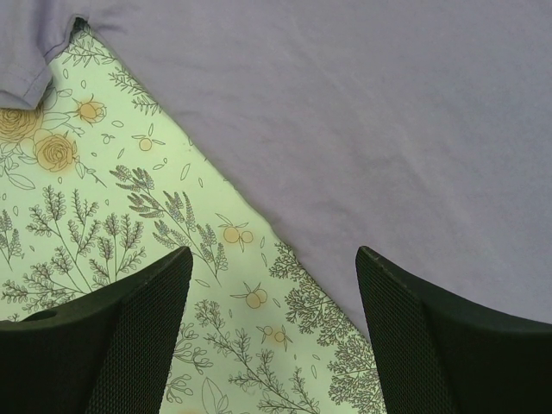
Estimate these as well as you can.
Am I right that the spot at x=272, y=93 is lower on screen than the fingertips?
no
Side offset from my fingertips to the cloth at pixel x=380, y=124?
right by 7.5 centimetres
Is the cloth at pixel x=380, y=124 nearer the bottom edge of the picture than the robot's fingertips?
no
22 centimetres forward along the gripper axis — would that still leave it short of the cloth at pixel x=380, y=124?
no
